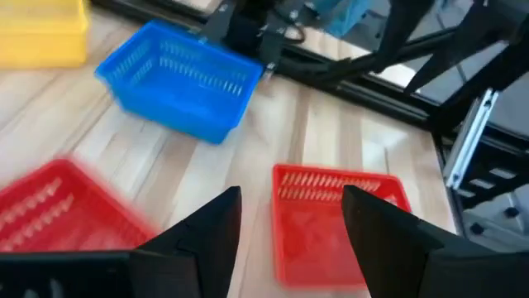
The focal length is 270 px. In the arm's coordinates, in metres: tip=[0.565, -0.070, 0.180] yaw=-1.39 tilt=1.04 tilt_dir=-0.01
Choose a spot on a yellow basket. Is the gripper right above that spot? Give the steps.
Yellow basket: pixel (35, 45)
Where the gripper would land: (220, 288)
Error right in the picture ≈ -0.236 m
Error up in the picture ≈ 0.225 m
Picture right, in the arm's axes = (cos(yaw), sin(yaw)) = (cos(-1.39), sin(-1.39)) = (0.180, -0.984)
Picture up, in the arm's axes = (-sin(yaw), cos(yaw)) = (0.984, 0.180)
Move = error right × picture right + error up × picture up = -0.236 × (0.180, -0.984) + 0.225 × (0.984, 0.180) = (0.179, 0.273) m
Goal = tip + move = (0.565, -0.070) + (0.179, 0.273) = (0.744, 0.203) m
Length of the move = √(0.179² + 0.273²) = 0.326 m
Lined up (within 0.02 m)? 0.326 ≥ 0.02, so no
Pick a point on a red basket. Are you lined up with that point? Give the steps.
Red basket: pixel (316, 264)
Where the gripper would land: (220, 288)
Error right in the picture ≈ 0.099 m
Error up in the picture ≈ 0.028 m
Picture right, in the arm's axes = (cos(yaw), sin(yaw)) = (cos(-1.39), sin(-1.39)) = (0.180, -0.984)
Picture up, in the arm's axes = (-sin(yaw), cos(yaw)) = (0.984, 0.180)
Move = error right × picture right + error up × picture up = 0.099 × (0.180, -0.984) + 0.028 × (0.984, 0.180) = (0.045, -0.092) m
Goal = tip + move = (0.565, -0.070) + (0.045, -0.092) = (0.610, -0.162) m
Length of the move = √(0.045² + (-0.092)²) = 0.102 m
Lined up (within 0.02 m)? 0.102 ≥ 0.02, so no
